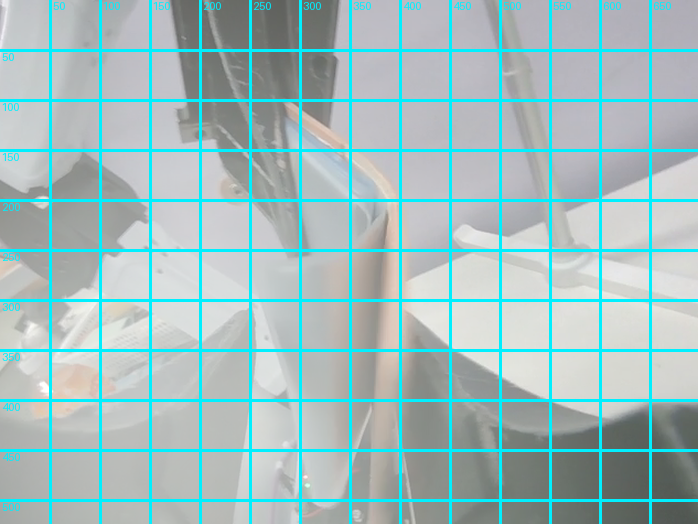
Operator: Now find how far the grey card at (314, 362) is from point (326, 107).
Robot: 12.0 cm
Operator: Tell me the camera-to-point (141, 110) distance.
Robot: 63.5 cm
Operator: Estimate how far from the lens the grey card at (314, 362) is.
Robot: 12.5 cm
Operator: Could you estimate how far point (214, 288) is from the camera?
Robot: 42.1 cm
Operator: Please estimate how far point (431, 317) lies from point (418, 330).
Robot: 52.5 cm
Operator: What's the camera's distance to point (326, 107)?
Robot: 20.2 cm
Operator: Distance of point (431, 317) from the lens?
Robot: 63.7 cm
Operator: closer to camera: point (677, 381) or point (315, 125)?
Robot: point (315, 125)
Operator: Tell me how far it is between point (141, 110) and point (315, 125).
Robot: 55.5 cm
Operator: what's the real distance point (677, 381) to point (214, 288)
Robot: 41.3 cm
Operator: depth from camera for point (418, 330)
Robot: 12.3 cm
